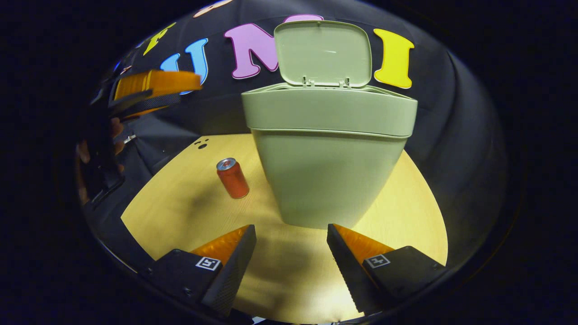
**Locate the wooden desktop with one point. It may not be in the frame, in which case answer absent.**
x=180, y=198

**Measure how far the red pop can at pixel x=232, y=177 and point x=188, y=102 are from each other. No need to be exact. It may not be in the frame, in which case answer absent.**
~571 mm.

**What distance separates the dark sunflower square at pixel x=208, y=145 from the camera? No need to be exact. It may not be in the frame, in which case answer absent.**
absent

